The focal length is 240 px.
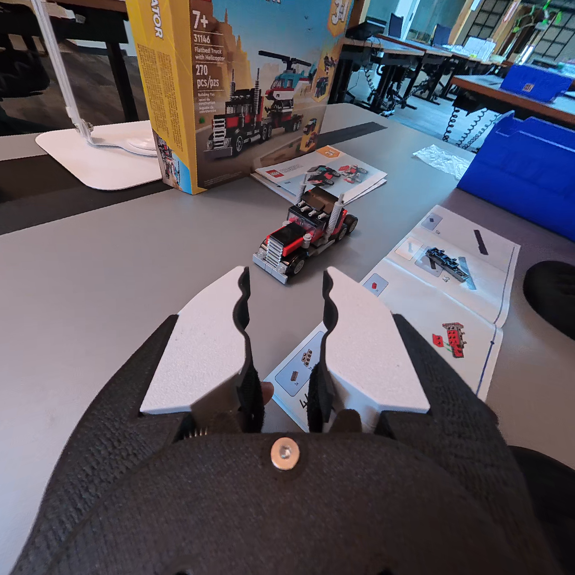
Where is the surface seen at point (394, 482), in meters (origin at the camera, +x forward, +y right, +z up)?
(0.045, 0.020, -0.036)

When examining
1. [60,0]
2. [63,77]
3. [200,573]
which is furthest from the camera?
[60,0]

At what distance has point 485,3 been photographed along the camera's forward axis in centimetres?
494.1

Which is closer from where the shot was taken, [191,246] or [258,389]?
[258,389]

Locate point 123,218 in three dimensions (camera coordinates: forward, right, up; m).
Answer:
(0.237, -0.162, 0.068)

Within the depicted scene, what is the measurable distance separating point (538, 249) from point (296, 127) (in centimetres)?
39.1

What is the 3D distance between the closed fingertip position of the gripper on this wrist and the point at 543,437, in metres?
0.21

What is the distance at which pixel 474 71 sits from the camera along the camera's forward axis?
461.3 cm

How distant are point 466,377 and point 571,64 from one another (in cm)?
712.0

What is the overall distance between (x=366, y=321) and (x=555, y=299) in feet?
0.96

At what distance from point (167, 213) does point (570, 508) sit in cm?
36.1

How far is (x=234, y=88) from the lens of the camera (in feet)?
0.80

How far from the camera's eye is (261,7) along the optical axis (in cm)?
21.9

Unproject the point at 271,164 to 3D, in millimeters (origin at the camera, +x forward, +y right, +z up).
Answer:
(362, -24, 184)

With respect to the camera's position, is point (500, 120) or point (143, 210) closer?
point (143, 210)

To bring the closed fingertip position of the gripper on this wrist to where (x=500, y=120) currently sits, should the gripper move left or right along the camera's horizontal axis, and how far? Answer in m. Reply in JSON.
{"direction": "right", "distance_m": 0.348}

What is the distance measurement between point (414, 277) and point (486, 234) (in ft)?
0.62

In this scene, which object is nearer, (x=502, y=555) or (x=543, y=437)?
(x=502, y=555)

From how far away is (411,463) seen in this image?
0.156 feet

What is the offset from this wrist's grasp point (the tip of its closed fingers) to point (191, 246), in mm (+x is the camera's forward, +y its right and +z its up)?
(87, -91, 30)

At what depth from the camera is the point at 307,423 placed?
0.15 m

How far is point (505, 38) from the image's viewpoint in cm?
491.0

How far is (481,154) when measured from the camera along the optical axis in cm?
39.8

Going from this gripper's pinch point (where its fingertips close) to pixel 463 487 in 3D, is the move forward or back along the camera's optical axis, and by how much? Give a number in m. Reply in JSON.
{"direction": "back", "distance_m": 0.096}

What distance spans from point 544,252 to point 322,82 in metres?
0.40

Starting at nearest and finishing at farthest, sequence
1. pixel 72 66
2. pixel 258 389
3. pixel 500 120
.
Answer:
pixel 258 389 → pixel 500 120 → pixel 72 66

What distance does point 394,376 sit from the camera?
2.71 inches
